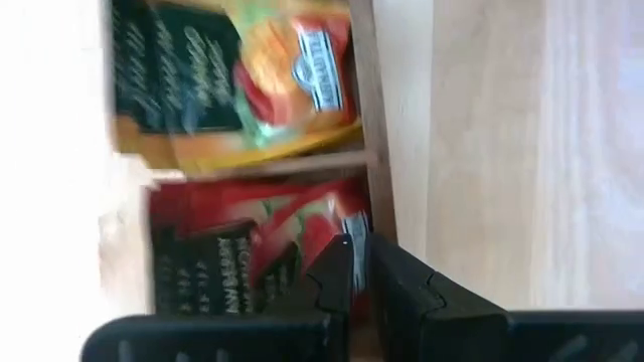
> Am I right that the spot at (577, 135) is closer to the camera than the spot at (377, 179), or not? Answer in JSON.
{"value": false}
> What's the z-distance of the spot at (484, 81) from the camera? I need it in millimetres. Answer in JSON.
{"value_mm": 144}
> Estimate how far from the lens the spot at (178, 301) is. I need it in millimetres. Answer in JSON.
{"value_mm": 93}
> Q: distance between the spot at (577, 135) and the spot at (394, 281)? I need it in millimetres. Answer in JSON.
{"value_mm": 122}
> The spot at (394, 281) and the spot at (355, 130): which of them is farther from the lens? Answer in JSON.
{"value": "spot at (355, 130)"}
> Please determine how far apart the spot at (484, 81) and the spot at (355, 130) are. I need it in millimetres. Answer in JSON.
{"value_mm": 74}
